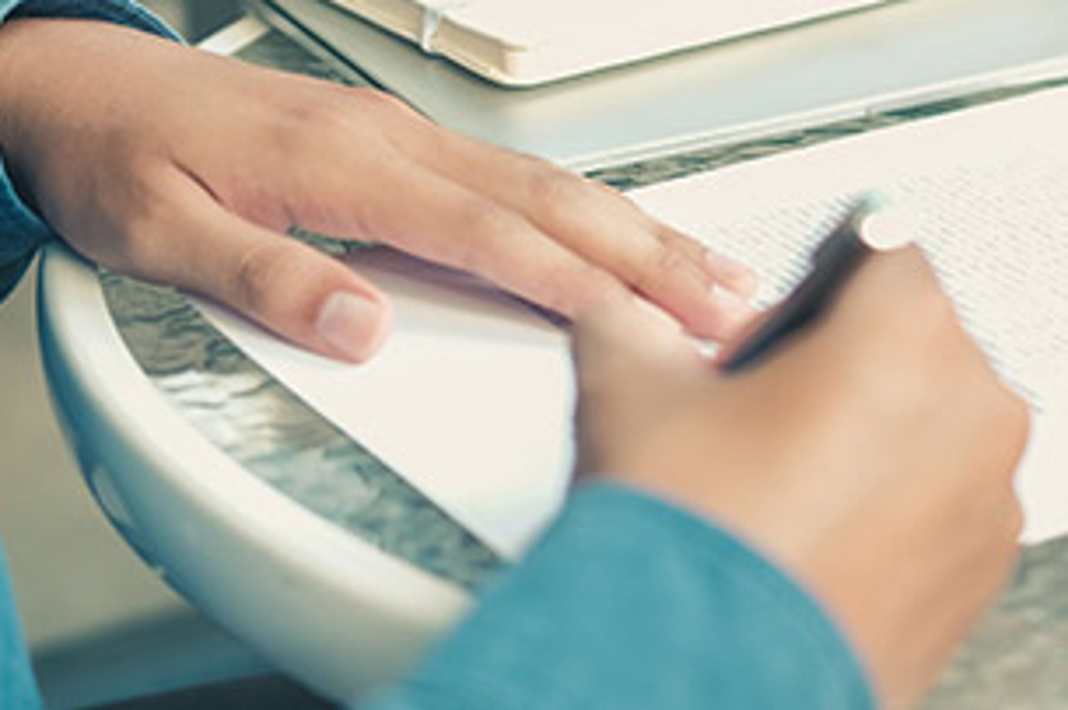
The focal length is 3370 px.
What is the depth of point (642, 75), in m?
0.882
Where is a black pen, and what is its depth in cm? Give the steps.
Pixel: (824, 278)
Edge pixels: (730, 372), (887, 208)
Apparent size = √((887 - 730)² + (372 - 208)²) = 227 px
Actual size ≈ 4.3 cm
Distance from the camera = focal length · actual size / apparent size = 3370 · 4.3 / 227 = 63.8 cm
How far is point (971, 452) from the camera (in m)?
0.626
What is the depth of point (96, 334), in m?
0.746
